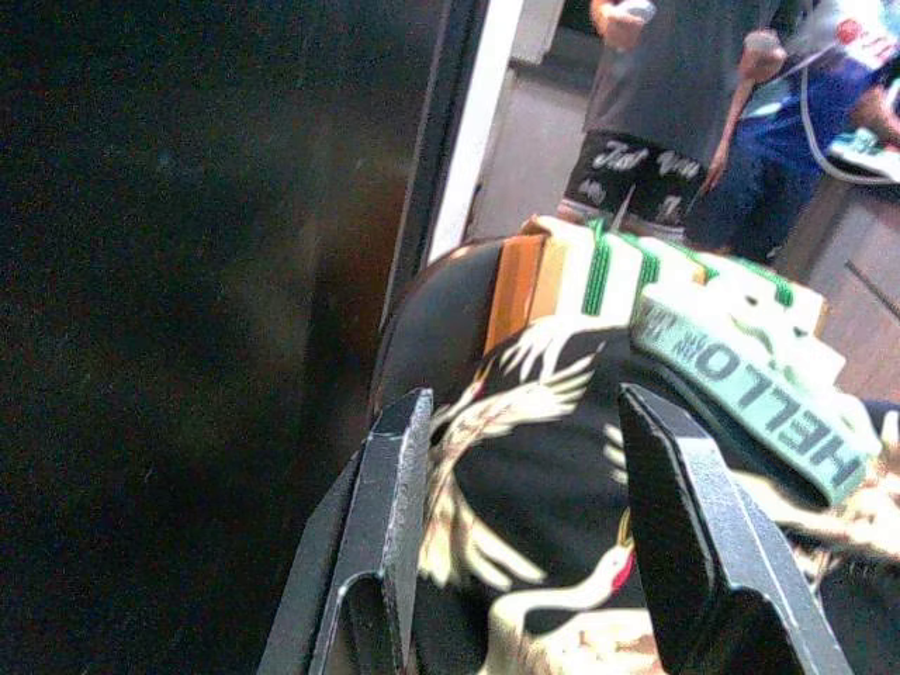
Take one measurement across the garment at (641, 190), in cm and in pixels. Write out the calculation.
True span ~ 25.4 cm
Edge pixels: (575, 166), (686, 207)
Span in the image = sqrt((686 - 575)**2 + (207 - 166)**2) = 118 px
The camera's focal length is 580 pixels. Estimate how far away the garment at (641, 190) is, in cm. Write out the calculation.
Distance = focal length * true span / span in the image = 580 * 25.4 / 118 = 124.8 cm
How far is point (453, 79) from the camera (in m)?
0.876
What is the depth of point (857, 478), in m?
0.258
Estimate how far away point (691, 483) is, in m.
0.078
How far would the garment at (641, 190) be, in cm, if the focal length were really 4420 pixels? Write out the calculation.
Distance = focal length * true span / span in the image = 4420 * 25.4 / 118 = 951.4 cm
